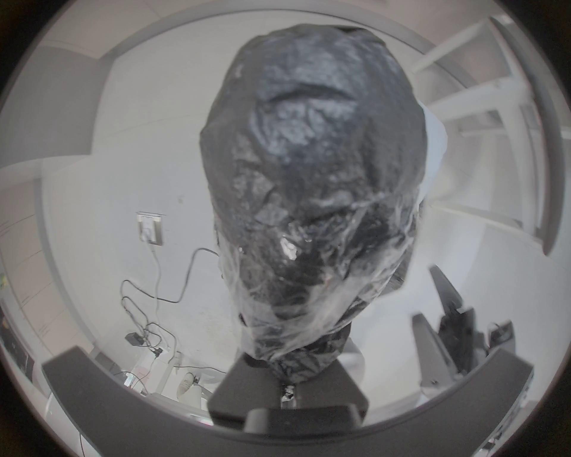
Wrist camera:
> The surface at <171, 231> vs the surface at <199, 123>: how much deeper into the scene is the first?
about 0.092 m
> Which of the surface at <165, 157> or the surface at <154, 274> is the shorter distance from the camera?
the surface at <165, 157>
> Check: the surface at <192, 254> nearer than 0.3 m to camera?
no
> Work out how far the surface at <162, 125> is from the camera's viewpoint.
about 0.352 m
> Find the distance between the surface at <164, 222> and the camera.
about 0.443 m
